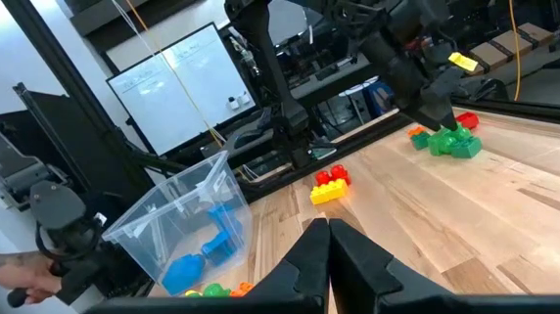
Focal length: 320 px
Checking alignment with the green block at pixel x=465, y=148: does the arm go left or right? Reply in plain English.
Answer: Relative to the gripper, the green block at pixel x=465, y=148 is on the right.
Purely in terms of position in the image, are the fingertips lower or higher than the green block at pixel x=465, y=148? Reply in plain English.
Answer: In the image, the fingertips appear lower than the green block at pixel x=465, y=148.
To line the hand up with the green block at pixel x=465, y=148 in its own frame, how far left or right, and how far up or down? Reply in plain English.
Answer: Aligning the claw with the green block at pixel x=465, y=148 in the gripper frame takes 0.239 m to the right and 0.073 m down.
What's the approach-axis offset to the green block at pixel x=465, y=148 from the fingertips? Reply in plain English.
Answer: Only counting the approach direction, the green block at pixel x=465, y=148 is forward of the fingertip plane by 0.371 m.
